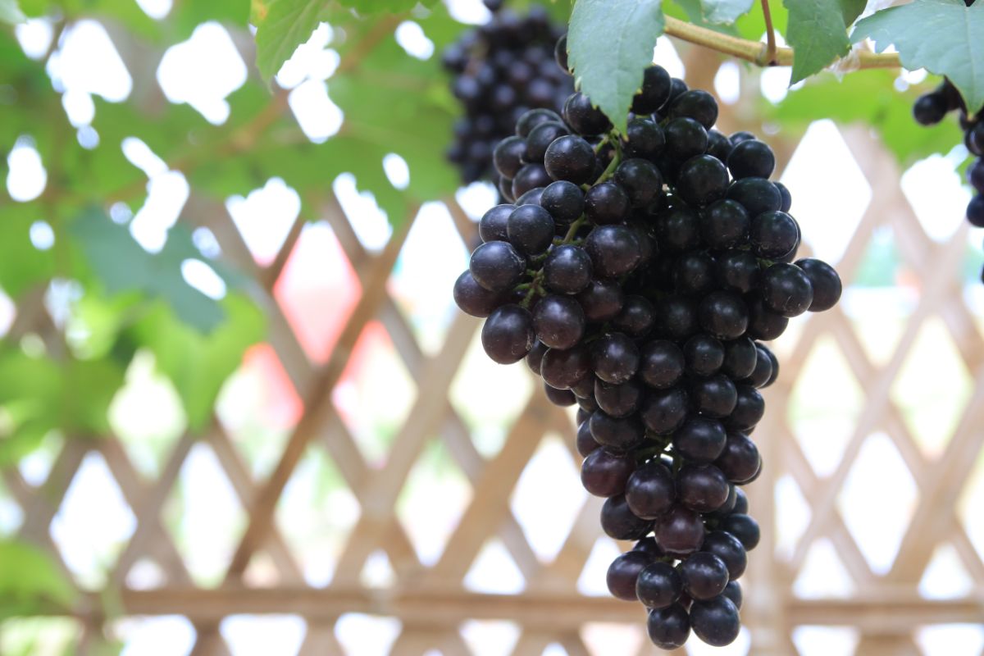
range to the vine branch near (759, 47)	46.7 centimeters.
